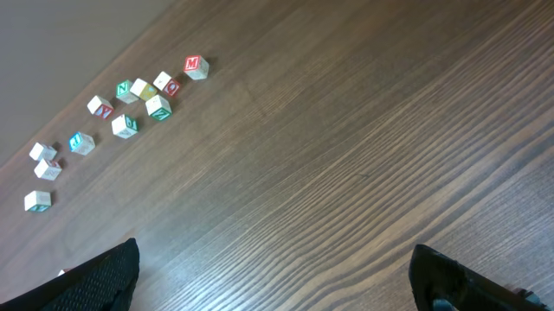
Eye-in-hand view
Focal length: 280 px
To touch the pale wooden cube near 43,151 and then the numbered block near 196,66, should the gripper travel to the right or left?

right

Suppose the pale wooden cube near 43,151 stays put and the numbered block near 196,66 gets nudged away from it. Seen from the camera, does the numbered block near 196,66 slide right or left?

right

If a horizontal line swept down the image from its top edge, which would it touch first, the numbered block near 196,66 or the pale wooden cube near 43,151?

the numbered block

